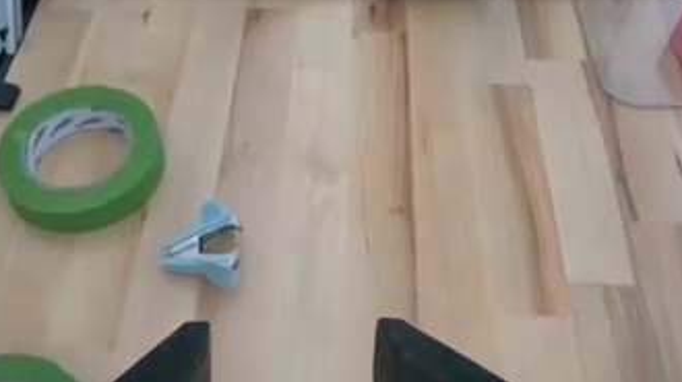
1. Say the depth of point (x=507, y=246). Tell me briefly.
Around 45.9 centimeters.
2. How far is point (x=15, y=21) from me, looking through this camera? Tell me briefly.
I'd say 56.4 centimeters.
3. Compute the norm of the vector from point (x=606, y=19) to point (x=34, y=285). Tell me briefly.
Estimated: 50.3 centimeters.
4. How far apart, point to point, are point (x=15, y=21) and point (x=313, y=153)? Tell me briefly.
The distance is about 29.9 centimeters.
5. What's the straight distance from point (x=507, y=246) over to point (x=575, y=60)? Tell me briefly.
About 19.5 centimeters, straight-line.
6. Which has more distance from the camera: point (x=575, y=60) or point (x=408, y=273)? Tell me briefly.
Point (x=575, y=60) lies farther out.
7. Less than 80 centimeters between the lens and point (x=34, y=285)? Yes or no?
Yes
8. In this picture, how far from the camera is point (x=606, y=19)? Tell me briefly.
Its depth is about 60.6 centimeters.
